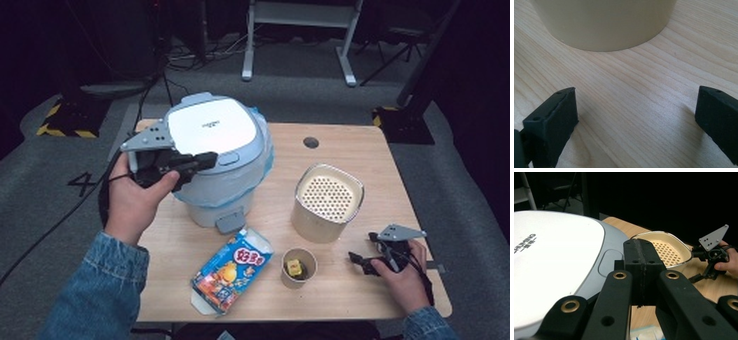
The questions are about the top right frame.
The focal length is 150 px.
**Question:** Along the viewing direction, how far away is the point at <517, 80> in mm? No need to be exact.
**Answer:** 115 mm

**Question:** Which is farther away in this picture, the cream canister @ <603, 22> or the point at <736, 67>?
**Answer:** the point at <736, 67>

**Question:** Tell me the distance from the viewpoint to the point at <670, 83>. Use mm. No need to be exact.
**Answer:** 117 mm

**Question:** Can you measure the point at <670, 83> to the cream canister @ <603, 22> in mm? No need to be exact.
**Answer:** 66 mm

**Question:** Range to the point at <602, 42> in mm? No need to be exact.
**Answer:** 121 mm

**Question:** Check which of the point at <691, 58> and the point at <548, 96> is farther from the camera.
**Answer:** the point at <691, 58>

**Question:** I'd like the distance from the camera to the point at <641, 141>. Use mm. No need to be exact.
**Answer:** 96 mm

